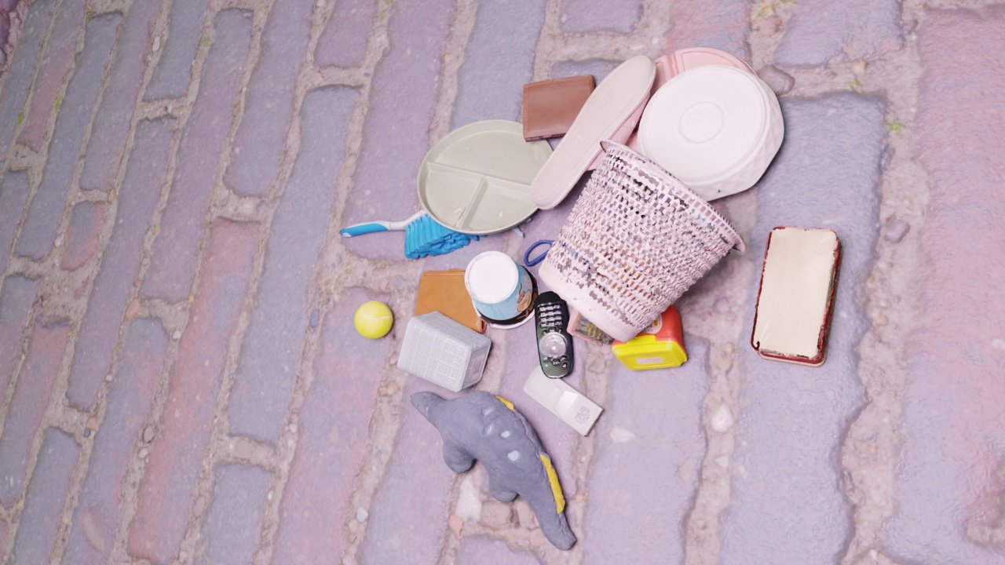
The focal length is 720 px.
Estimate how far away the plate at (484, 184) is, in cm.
117.6
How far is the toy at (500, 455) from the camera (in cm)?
106.6
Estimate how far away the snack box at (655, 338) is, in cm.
99.2
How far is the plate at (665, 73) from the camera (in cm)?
107.3
